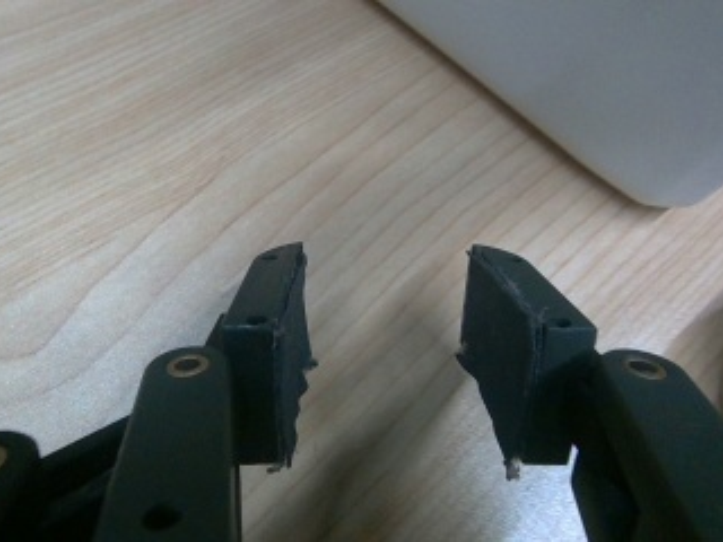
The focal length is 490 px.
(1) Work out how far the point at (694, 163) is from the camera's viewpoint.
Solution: 111 mm
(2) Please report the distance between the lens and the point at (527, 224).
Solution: 130 mm
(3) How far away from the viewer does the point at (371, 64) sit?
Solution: 150 mm
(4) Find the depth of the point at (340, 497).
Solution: 99 mm
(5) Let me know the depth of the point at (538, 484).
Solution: 103 mm
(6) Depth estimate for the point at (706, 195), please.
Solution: 121 mm
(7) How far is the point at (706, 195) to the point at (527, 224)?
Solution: 41 mm
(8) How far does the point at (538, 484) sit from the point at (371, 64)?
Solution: 122 mm
